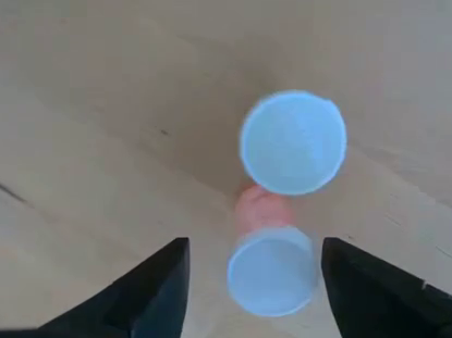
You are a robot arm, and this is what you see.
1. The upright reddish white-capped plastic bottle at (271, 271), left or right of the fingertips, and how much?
Right: 2 mm
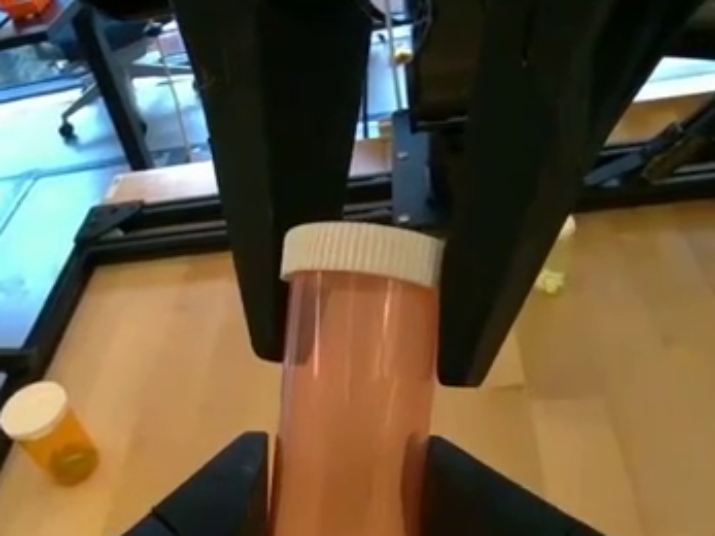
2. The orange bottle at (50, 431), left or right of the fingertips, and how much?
Left: 163 mm
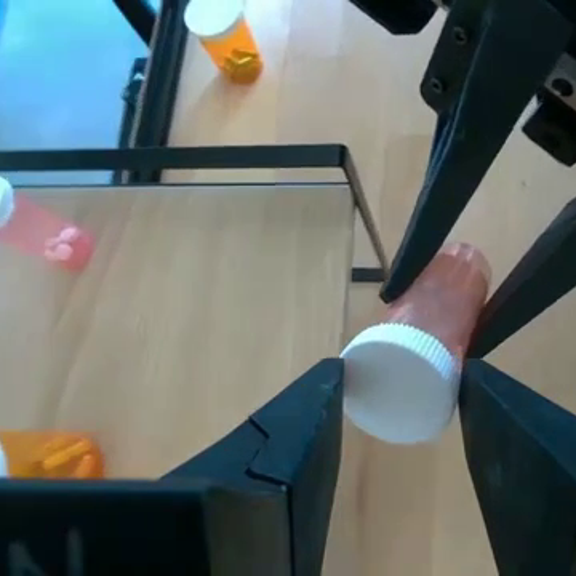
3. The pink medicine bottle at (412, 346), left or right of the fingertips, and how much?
Right: 2 mm
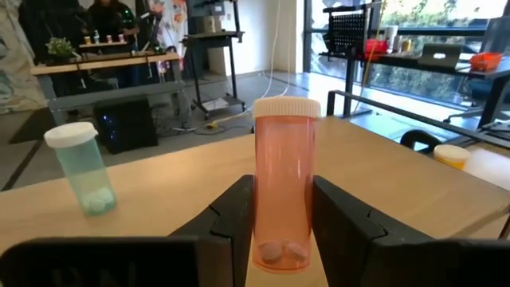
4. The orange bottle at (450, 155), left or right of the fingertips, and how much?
Right: 280 mm
